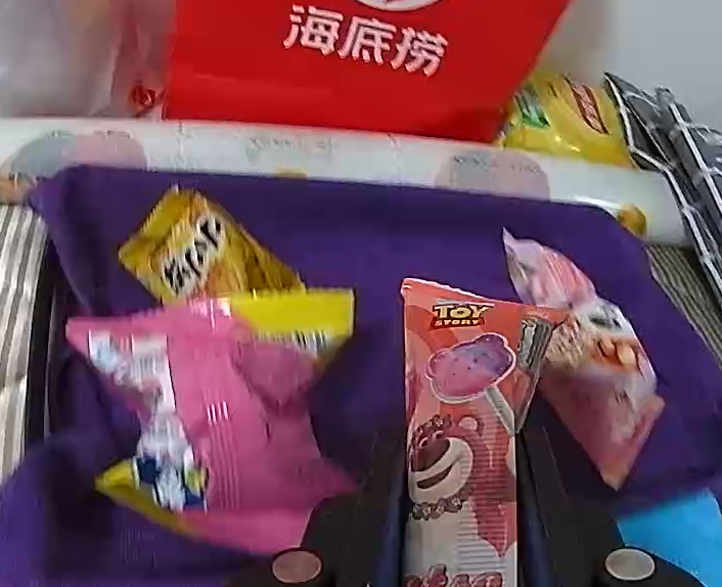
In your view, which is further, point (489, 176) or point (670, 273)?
point (670, 273)

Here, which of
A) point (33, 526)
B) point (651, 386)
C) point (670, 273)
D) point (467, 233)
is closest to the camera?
point (33, 526)

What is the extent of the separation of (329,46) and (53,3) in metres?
0.162

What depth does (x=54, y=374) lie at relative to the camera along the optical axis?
0.225m

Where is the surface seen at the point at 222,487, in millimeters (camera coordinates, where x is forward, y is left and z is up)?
(187, 44, -60)

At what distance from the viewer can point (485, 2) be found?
335 mm

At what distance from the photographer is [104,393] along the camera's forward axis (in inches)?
9.55

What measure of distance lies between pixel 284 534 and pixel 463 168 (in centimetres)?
24.5

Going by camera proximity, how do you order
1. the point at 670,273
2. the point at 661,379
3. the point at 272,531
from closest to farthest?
the point at 272,531 → the point at 661,379 → the point at 670,273

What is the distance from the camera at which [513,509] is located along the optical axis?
0.321ft

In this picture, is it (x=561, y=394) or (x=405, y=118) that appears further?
(x=405, y=118)

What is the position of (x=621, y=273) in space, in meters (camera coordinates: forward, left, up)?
(0.366, -0.161, 0.012)

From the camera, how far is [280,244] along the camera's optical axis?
32.7 centimetres

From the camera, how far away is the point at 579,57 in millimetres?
506

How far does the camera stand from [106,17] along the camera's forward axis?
321 millimetres

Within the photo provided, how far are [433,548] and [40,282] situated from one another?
20.8 cm

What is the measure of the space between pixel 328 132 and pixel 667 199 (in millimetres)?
268

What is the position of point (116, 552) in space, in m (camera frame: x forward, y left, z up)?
(0.188, 0.085, -0.086)

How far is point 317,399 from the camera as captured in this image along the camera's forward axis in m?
0.274

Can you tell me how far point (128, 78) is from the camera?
1.216 feet

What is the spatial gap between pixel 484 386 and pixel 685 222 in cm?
39.6

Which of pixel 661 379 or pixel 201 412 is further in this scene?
pixel 661 379

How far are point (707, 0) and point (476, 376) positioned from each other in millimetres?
540
